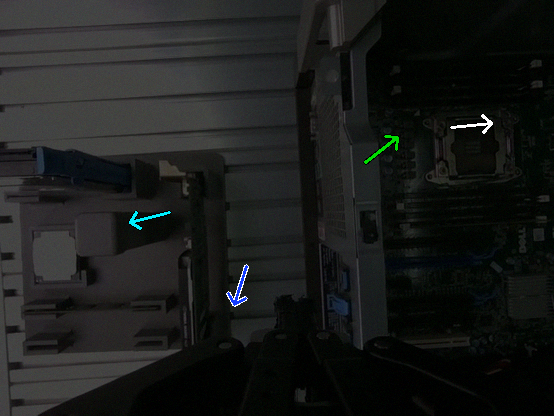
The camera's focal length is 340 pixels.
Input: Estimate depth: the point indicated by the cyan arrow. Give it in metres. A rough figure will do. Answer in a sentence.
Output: From the viewpoint of this photo, the point indicated by the cyan arrow is 0.25 m away.
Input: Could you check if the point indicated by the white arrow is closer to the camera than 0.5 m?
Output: yes
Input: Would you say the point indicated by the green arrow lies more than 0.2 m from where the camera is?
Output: yes
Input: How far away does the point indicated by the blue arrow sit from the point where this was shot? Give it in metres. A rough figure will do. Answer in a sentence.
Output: The distance from the camera to the point indicated by the blue arrow is 0.37 m.
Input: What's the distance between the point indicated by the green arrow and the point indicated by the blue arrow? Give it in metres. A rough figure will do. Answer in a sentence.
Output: From the point indicated by the green arrow to the point indicated by the blue arrow it is 0.25 m.
